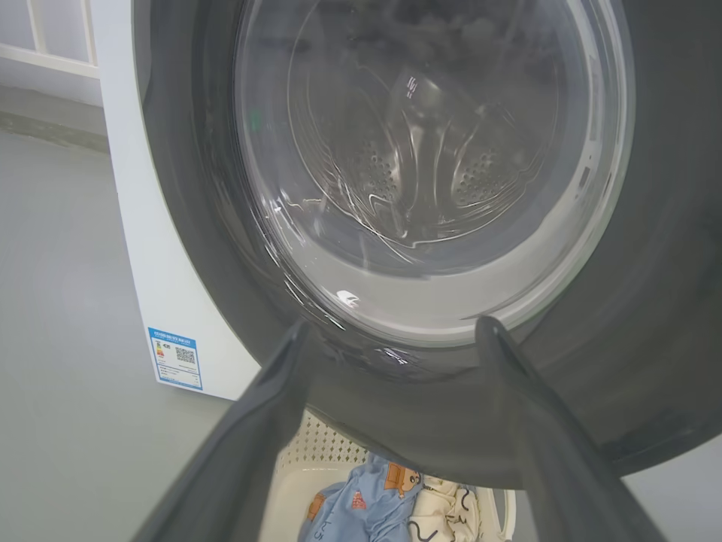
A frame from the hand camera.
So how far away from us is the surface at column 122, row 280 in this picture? 31.5 in
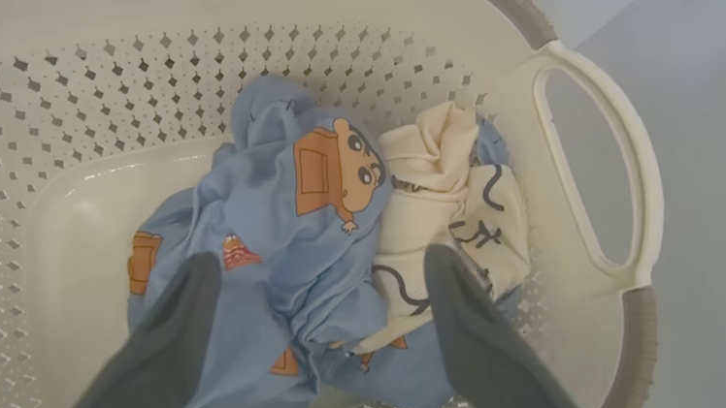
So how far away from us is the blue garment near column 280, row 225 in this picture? 8.3 in
